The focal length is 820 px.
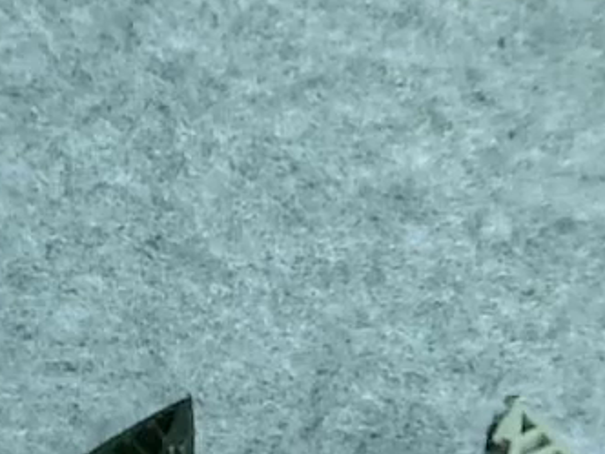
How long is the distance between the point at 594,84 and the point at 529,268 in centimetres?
2.9

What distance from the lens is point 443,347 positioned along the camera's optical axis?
0.447 feet

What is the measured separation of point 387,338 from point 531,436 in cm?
2.9

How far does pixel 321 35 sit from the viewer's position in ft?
0.40

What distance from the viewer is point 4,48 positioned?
0.12 metres

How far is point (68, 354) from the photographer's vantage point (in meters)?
0.13

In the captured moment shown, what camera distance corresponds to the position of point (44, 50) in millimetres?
119

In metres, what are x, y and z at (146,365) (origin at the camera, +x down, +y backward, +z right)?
(0.023, -0.133, -0.026)

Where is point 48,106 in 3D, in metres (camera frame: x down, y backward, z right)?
(-0.018, -0.121, -0.038)

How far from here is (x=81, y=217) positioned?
12.6 cm

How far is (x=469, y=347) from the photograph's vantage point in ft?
0.45

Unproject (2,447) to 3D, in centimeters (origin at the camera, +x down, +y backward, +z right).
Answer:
(3.7, -13.4, -5.1)

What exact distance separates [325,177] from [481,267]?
29mm

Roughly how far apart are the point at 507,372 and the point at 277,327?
3.9 centimetres

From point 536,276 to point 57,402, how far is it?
0.08 meters

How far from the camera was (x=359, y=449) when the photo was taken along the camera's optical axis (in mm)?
140

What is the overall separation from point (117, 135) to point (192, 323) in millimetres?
32

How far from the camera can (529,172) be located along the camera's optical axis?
130 millimetres
